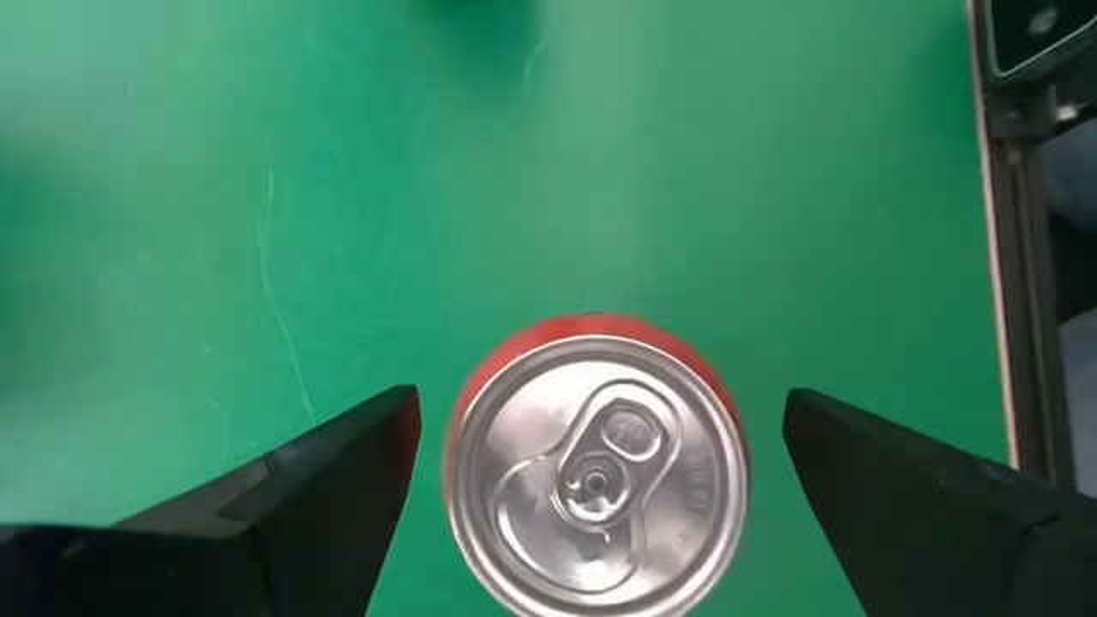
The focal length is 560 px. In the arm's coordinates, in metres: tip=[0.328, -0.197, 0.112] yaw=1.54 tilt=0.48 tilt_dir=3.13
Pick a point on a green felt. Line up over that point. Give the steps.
Green felt: pixel (329, 185)
Spot straight below the gripper: (604, 410)
Error right in the image ≈ -0.106 m
Error up in the image ≈ 0.089 m
Image right, in the arm's axes = (cos(yaw), sin(yaw)) = (cos(1.54), sin(1.54)) = (0.031, 1.000)
Image up, in the arm's axes = (-sin(yaw), cos(yaw)) = (-1.000, 0.031)
Move = error right × image right + error up × image up = -0.106 × (0.031, 1.000) + 0.089 × (-1.000, 0.031) = (-0.092, -0.103) m
Goal = tip + move = (0.328, -0.197) + (-0.092, -0.103) = (0.236, -0.300) m
Distance to move = √((-0.092)² + (-0.103)²) = 0.138 m
Already lined up (within 0.02 m)? 0.138 ≥ 0.02, so no
